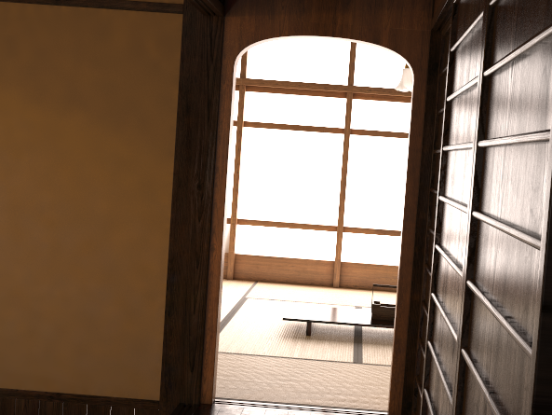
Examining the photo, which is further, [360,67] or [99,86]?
[360,67]

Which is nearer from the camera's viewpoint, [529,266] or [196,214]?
[529,266]

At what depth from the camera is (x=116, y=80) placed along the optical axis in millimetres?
4306

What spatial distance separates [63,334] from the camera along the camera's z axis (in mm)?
4410

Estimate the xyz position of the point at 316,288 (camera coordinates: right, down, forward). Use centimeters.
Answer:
(41, 82, 833)

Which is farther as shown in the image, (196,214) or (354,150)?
(354,150)

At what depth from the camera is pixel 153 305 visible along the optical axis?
435cm

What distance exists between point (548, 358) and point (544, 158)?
1.22ft

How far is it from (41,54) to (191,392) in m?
1.90

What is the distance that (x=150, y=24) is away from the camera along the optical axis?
168 inches

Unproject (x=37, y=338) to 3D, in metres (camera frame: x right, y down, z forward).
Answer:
(-1.24, 0.68, 4.42)

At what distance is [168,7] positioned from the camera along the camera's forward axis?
4.25 metres

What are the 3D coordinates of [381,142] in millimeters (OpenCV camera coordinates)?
(1614, -1000, 12568)

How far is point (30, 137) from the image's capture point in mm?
4368

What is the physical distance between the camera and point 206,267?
431 cm

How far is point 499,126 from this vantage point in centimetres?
200

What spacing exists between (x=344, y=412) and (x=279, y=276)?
425 centimetres

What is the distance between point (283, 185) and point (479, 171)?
10.4 meters

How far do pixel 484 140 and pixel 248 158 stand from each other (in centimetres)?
1053

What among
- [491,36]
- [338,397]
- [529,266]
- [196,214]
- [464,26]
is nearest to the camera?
[529,266]

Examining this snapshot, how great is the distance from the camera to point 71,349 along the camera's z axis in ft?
14.5

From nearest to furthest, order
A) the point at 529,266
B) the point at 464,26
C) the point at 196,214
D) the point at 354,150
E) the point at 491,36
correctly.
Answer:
the point at 529,266 < the point at 491,36 < the point at 464,26 < the point at 196,214 < the point at 354,150

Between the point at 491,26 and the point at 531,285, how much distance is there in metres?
0.96
